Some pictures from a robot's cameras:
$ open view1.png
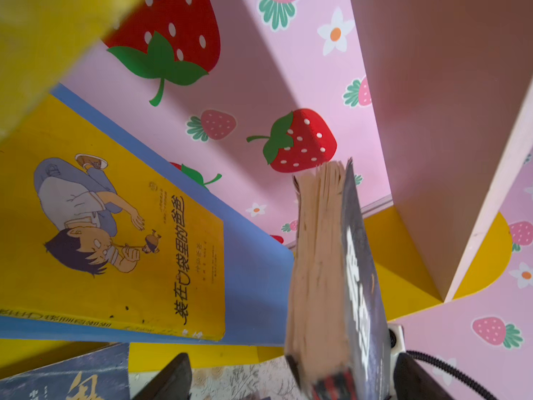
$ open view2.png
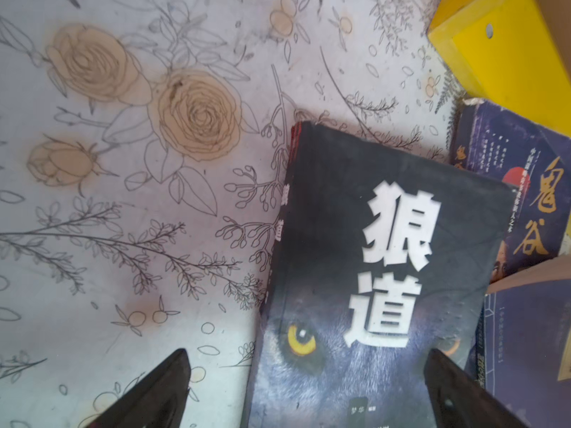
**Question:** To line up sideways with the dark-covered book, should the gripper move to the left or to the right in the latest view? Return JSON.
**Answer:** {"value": "right"}

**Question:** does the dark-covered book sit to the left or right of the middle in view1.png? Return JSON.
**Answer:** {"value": "left"}

